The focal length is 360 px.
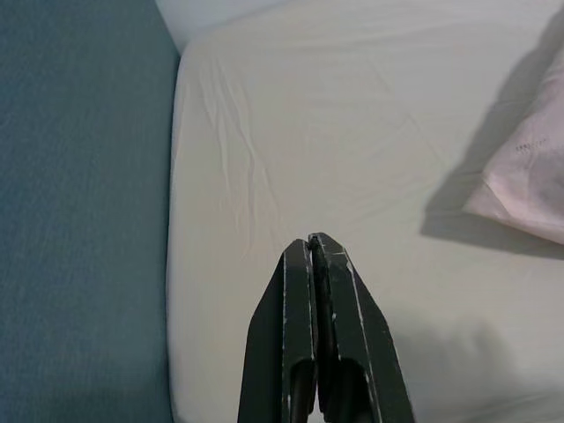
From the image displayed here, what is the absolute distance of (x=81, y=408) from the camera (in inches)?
12.24

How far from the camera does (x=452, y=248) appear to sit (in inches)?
15.12

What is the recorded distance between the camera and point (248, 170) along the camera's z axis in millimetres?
540

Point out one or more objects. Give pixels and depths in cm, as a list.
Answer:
- blue headboard [80,195]: 37.1 cm
- bed [352,132]: 53.0 cm

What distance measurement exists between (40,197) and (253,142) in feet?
1.048

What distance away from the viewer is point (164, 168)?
60.6cm

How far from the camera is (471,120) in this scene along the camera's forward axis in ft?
1.574

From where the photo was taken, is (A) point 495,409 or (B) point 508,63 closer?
(A) point 495,409

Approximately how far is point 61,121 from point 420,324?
421mm

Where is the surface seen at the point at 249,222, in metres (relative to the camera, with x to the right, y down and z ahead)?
(-0.049, 0.017, 0.485)

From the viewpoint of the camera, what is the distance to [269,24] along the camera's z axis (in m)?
0.787

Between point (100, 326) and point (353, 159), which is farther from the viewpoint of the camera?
point (353, 159)

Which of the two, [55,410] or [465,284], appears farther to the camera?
[465,284]

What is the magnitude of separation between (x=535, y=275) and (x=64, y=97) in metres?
0.517

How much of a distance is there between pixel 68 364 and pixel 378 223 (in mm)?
344

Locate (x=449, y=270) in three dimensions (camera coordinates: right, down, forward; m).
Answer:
(0.171, 0.064, 0.374)

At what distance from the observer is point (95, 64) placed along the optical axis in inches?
17.74

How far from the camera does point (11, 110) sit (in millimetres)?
312
